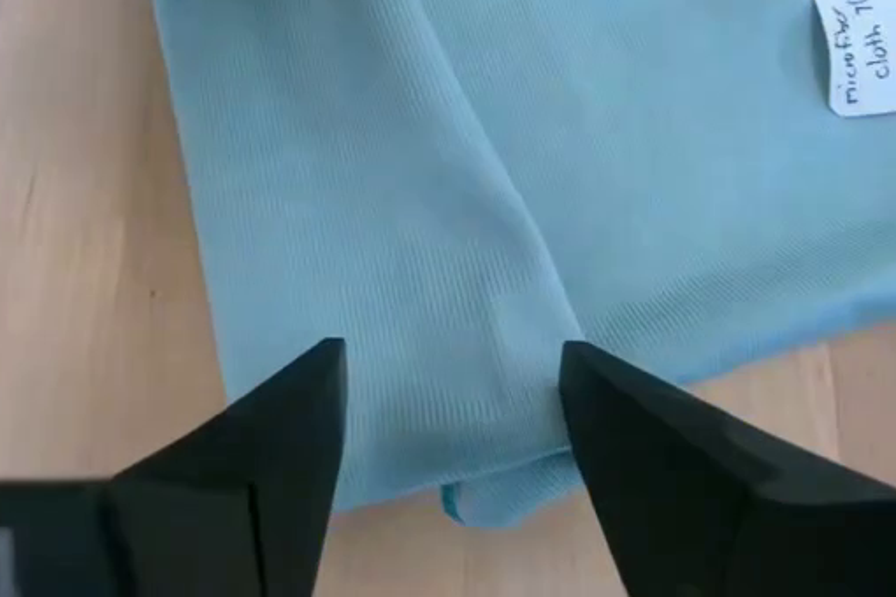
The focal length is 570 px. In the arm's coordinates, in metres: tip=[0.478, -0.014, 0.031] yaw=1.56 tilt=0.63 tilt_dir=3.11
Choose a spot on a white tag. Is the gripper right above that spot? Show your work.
White tag: pixel (886, 44)
Where the gripper would land: (447, 384)
Gap right in the picture ≈ 0.132 m
Gap up in the picture ≈ 0.099 m
Picture right, in the arm's axes = (cos(yaw), sin(yaw)) = (cos(1.56), sin(1.56)) = (0.011, 1.000)
Picture up, in the arm's axes = (-sin(yaw), cos(yaw)) = (-1.000, 0.011)
Move = gap right × picture right + gap up × picture up = 0.132 × (0.011, 1.000) + 0.099 × (-1.000, 0.011) = (-0.098, 0.133) m
Target = tip + move = (0.478, -0.014) + (-0.098, 0.133) = (0.380, 0.119) m
Length of the move = √((-0.098)² + 0.133²) = 0.165 m
Lined up (within 0.02 m)? 0.165 ≥ 0.02, so no
